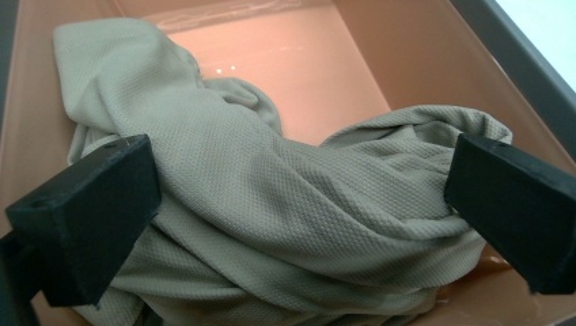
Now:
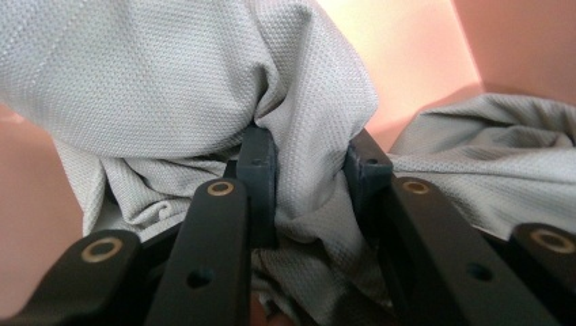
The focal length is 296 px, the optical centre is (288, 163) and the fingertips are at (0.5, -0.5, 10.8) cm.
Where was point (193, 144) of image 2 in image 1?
[215, 152]
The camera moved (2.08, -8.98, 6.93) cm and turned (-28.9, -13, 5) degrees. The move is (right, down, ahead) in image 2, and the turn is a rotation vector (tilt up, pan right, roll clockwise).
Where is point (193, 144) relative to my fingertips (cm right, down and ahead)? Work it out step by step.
Match in image 1: (215, 152)
Lens distortion: small
Corrected for the turn = (215, 152) rotated by (28.9, 13, -5) degrees = (271, -8)
Parallax in y = -8 - 144 = -152 px
Pixels from centre = -8 - 163 = -171 px
Depth = (focal length * move down - pixels from centre * move ahead) / parallax = (296 * (-8.98) - (-171) * 6.93) / (-152) = (-2658.08 - (-1185.03)) / (-152) = -1473.05 / (-152) = 9.7 cm
Right of the camera = (x - centre x) * depth / focal length = (193 - 288) * 9.7 / 296 = -3.1 cm
Down from the camera = (y - centre y) * depth / focal length = (144 - 163) * 9.7 / 296 = -0.6 cm
From the fingertips = (right, down, depth) - fingertips = (-3.1, -0.6, 9.7) - (0.5, -0.5, 10.8) = (-3.6, -0.1, -1.1) cm
Would the fingertips close on that exact spot? maybe
